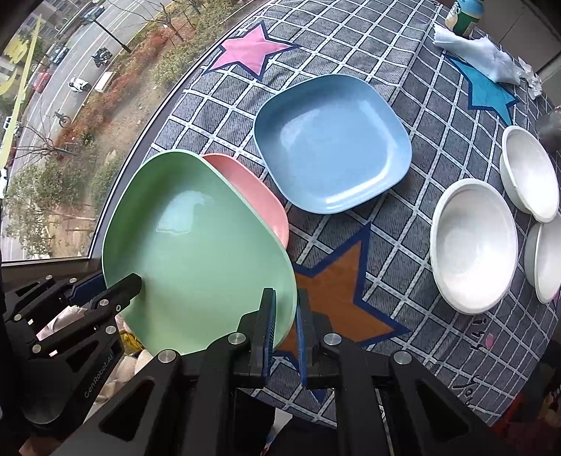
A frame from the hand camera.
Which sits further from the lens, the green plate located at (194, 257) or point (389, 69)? point (389, 69)
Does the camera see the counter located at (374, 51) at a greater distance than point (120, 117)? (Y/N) N
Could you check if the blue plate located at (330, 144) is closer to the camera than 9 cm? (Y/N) N
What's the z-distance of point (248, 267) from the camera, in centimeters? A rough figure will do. 14 cm
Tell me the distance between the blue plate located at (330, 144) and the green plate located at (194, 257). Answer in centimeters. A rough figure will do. 16 cm
